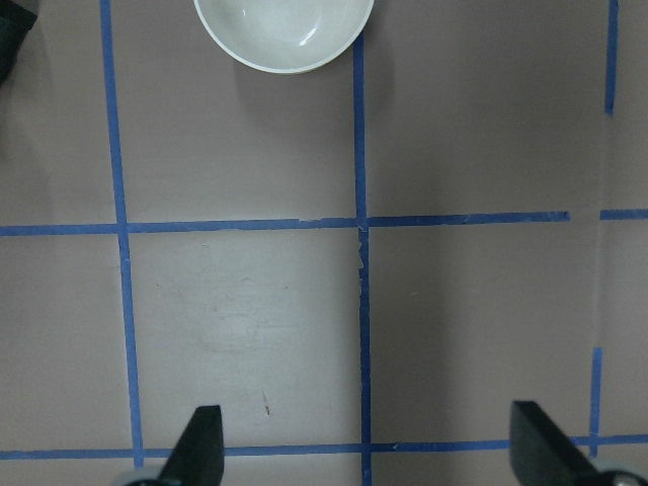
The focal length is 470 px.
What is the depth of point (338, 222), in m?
0.47
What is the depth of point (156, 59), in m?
0.45
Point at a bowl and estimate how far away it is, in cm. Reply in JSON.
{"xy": [275, 35], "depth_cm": 45.0}
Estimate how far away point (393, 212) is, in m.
0.47
